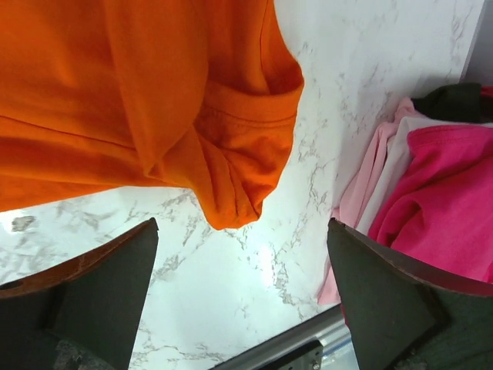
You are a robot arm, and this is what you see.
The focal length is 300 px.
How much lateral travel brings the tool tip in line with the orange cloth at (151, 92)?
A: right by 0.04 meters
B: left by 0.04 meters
B: left by 0.04 meters
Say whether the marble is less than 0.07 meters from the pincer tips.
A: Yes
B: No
B: No
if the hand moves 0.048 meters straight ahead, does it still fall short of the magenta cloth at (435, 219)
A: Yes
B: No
B: No
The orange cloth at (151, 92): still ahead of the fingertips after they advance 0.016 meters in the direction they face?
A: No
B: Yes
B: Yes
